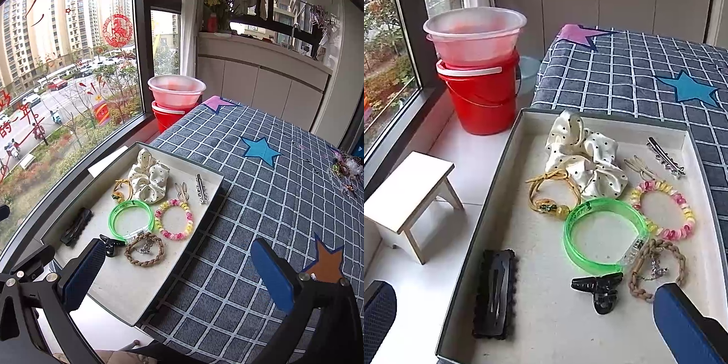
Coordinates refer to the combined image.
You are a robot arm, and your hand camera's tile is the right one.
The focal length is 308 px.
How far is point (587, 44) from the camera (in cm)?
59.3
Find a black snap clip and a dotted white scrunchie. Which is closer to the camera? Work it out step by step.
Black snap clip: at (494, 293), depth ≈ 23.4 cm
Dotted white scrunchie: at (587, 153), depth ≈ 31.7 cm
Compare the depths: 23.4 < 31.7
Answer: black snap clip
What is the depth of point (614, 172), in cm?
29.9
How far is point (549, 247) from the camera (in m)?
0.268
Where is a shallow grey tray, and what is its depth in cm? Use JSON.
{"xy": [569, 348], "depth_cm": 20.8}
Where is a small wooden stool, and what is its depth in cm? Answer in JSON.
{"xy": [415, 198], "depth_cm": 83.1}
